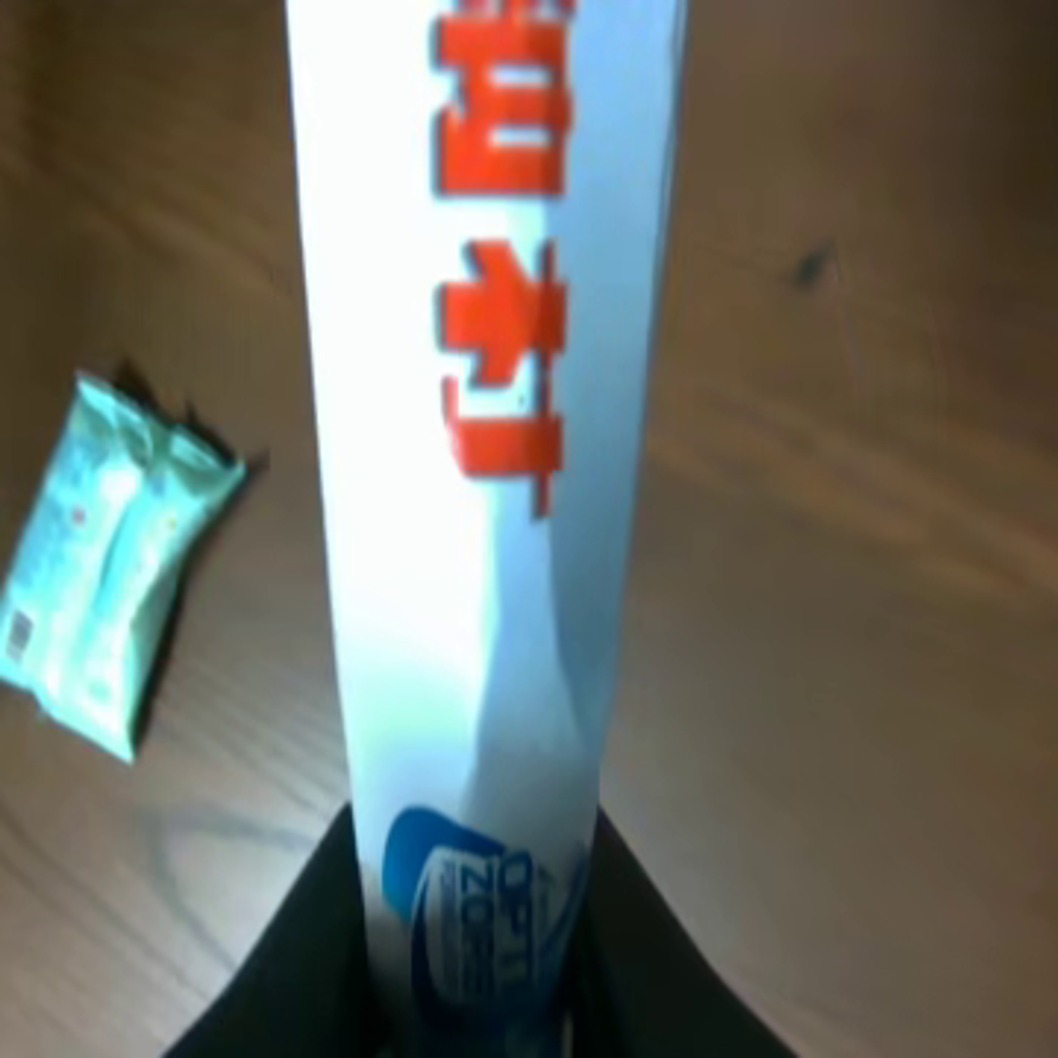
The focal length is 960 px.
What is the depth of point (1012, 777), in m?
0.312
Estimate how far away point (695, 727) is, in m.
0.339
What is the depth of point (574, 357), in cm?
5.3
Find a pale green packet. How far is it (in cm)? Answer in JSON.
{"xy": [142, 483], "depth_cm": 37.2}
